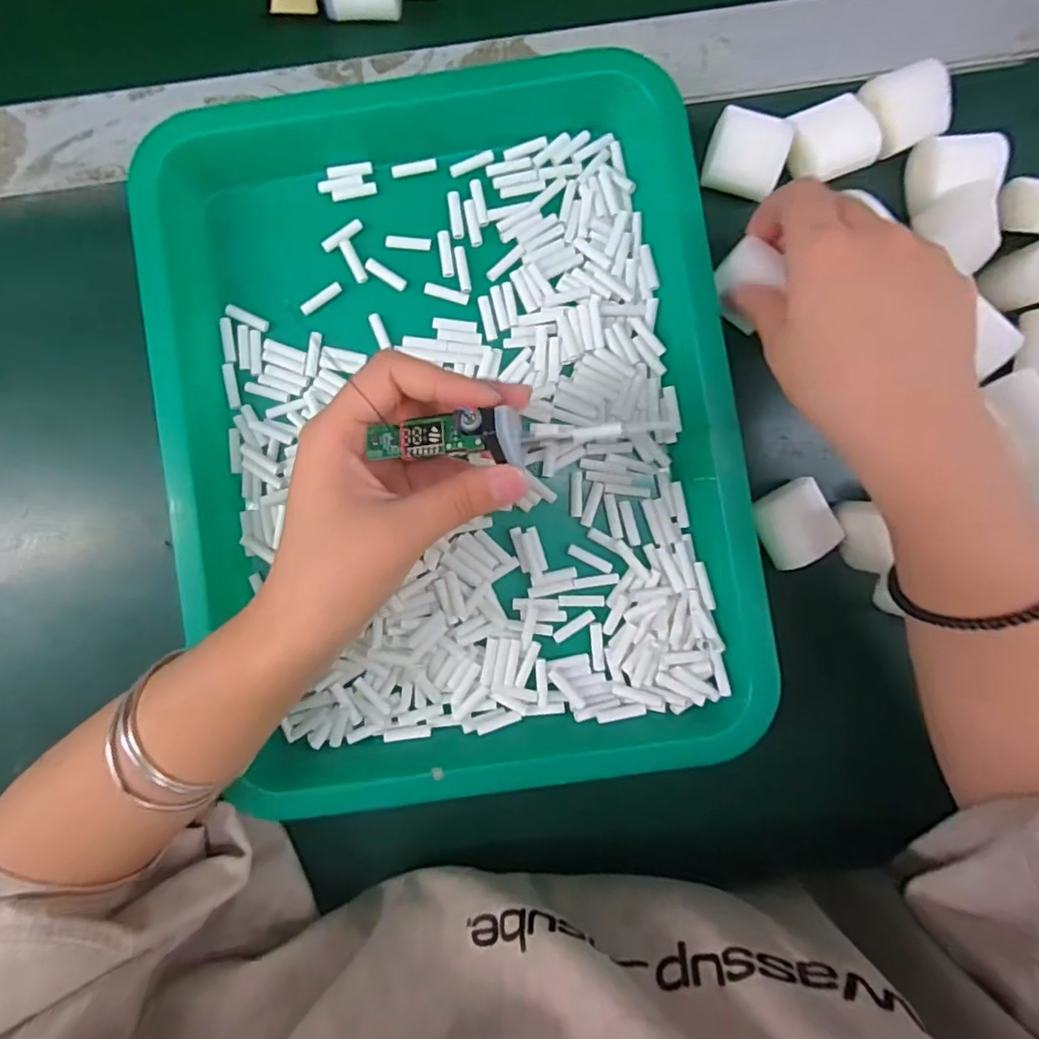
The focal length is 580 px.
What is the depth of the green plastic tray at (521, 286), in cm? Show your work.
Opposite edges: (396, 82), (502, 795)
True size ≈ 34.6 cm
Size in pixels = sqrt((502 - 396)^2 + (795 - 82)^2) = 721 px
Depth = focal length * true size / size in pixels = 580 * 34.6 / 721 = 27.8 cm
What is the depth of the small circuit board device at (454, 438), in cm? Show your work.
Opposite edges: (366, 432), (522, 439)
True size ≈ 5.5 cm
Size in pixels = sqrt((522 - 366)^2 + (439 - 432)^2) = 156 px
Depth = focal length * true size / size in pixels = 580 * 5.5 / 156 = 20.4 cm
